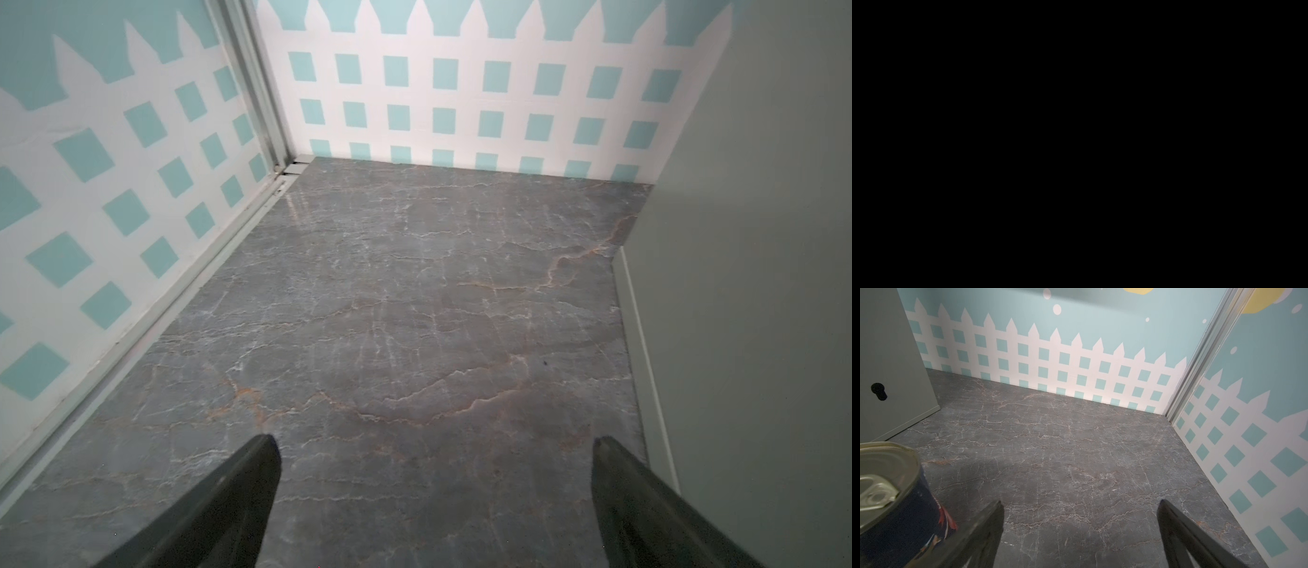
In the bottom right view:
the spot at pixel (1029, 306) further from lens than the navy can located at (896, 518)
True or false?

true

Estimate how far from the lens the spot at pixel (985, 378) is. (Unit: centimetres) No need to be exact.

50 centimetres

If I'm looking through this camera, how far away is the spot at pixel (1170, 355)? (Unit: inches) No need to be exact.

17 inches

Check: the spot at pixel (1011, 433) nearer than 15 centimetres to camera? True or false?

false

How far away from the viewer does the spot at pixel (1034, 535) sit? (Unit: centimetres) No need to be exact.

18 centimetres

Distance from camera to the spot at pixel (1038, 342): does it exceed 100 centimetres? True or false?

false

